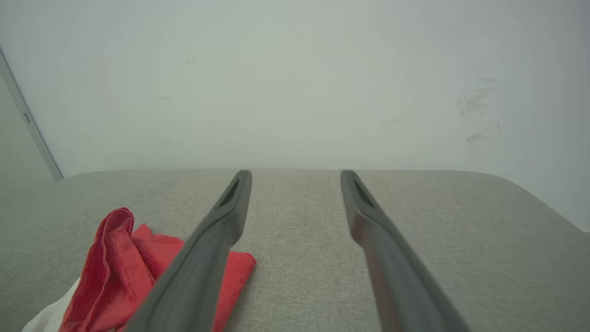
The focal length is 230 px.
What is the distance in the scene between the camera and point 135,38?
2.057 feet

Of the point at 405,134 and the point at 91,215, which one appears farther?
the point at 405,134

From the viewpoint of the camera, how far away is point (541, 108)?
51.3cm

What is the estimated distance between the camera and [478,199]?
35.7 centimetres

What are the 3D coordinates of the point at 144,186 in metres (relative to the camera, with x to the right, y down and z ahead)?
(-0.316, 0.049, 0.476)

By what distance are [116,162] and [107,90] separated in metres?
0.260

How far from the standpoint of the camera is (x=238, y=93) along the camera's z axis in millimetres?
633

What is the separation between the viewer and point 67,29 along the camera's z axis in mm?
652

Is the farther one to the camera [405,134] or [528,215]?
[405,134]

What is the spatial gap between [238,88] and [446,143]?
22.90 inches

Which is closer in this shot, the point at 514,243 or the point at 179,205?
the point at 514,243

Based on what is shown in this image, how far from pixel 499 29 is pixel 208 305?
2.358 ft

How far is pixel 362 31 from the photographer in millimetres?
527

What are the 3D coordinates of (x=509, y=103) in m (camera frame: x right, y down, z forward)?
(0.523, -0.145, 0.523)

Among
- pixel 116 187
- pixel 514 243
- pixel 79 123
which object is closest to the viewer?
pixel 514 243

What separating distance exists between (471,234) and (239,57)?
2.016ft

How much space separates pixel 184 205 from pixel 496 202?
51.3cm

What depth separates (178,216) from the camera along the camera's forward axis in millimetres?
357

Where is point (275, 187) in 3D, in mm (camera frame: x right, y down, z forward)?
(-32, 46, 422)

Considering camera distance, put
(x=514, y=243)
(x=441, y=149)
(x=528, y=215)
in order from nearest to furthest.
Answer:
(x=514, y=243)
(x=528, y=215)
(x=441, y=149)

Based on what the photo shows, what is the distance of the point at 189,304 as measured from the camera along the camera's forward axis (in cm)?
5.5

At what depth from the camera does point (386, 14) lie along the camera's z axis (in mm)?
506

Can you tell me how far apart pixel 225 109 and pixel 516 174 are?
32.58 inches
